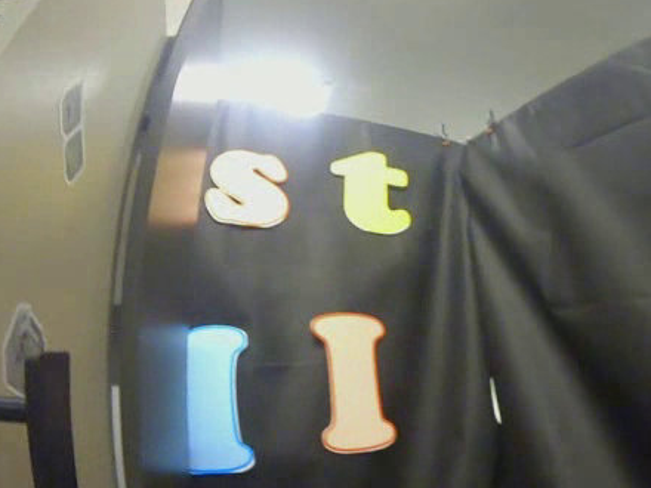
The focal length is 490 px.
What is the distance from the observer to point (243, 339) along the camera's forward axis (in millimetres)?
812

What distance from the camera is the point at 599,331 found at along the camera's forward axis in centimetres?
68.4

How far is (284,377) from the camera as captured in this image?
811 millimetres

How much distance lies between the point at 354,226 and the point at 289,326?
307 mm

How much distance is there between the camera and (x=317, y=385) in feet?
2.710

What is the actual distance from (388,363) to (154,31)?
78.9cm

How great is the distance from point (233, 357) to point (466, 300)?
54.0 cm

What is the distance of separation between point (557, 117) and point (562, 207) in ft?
0.796

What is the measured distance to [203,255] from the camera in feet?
2.887

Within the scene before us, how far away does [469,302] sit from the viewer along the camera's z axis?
1.015 m

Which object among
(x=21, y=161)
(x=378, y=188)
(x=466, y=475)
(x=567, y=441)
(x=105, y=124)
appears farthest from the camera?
(x=378, y=188)

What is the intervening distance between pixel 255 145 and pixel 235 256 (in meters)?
0.320

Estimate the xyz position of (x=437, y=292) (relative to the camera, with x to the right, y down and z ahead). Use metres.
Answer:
(0.251, 0.119, 1.032)

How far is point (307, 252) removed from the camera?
0.963m

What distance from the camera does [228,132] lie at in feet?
3.427

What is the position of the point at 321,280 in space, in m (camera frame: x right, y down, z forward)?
(-0.007, 0.082, 0.941)

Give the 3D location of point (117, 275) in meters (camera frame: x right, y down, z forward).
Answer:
(-0.151, 0.019, 0.320)

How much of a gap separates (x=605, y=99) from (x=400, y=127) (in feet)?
1.969

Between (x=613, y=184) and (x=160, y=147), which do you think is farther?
(x=613, y=184)

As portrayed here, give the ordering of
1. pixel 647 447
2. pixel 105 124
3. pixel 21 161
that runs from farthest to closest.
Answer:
pixel 647 447, pixel 105 124, pixel 21 161

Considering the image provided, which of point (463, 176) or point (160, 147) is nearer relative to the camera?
point (160, 147)

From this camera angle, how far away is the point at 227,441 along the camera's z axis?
2.328 feet
